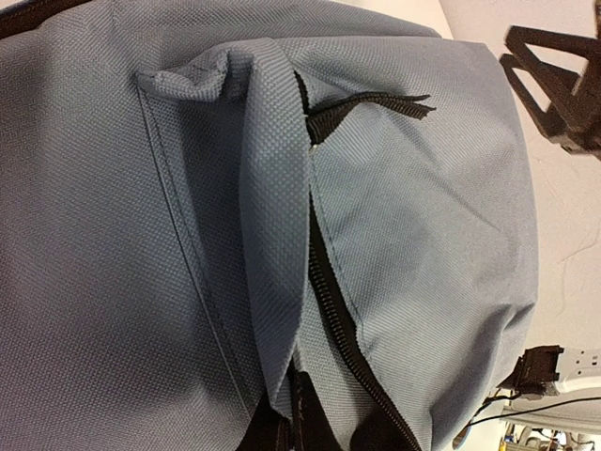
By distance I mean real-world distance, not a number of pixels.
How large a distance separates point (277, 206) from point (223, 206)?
2.5 centimetres

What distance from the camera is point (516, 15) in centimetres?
44.7

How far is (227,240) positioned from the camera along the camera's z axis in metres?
0.101

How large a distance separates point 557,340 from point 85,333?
2.618 feet

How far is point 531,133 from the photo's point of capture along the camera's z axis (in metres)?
0.495

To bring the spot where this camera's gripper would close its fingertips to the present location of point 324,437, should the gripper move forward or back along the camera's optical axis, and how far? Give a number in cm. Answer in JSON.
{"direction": "back", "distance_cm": 3.5}

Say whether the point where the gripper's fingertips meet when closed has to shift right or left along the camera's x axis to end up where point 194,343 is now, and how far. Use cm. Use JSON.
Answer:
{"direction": "left", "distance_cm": 3.2}

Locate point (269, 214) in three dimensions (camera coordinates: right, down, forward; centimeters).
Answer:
(-0.6, -0.1, 8.4)

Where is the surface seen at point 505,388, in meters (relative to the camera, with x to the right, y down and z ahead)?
(0.377, 0.298, 0.424)

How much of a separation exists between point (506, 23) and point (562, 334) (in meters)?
0.668

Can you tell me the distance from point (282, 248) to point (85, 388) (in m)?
0.077

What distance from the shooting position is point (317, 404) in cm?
7.2

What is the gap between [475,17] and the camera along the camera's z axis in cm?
51.4

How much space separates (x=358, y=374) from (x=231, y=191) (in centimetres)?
8.1

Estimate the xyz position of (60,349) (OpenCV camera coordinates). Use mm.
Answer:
(-71, 39, 74)

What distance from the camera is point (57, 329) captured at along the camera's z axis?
2.96 inches

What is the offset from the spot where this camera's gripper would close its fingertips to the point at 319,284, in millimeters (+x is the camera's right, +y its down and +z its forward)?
(9, -30, 15)

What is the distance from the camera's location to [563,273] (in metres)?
0.481

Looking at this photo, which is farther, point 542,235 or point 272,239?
point 542,235

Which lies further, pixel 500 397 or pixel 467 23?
pixel 467 23

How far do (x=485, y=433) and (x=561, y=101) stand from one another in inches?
29.07

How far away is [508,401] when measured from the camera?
1.935ft

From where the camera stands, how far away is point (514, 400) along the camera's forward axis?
1.903ft

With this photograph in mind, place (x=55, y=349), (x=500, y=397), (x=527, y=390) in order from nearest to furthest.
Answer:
(x=55, y=349) → (x=527, y=390) → (x=500, y=397)

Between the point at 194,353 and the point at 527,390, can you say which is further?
the point at 527,390

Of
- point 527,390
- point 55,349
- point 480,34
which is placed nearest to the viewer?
point 55,349

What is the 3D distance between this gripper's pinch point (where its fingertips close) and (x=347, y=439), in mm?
49
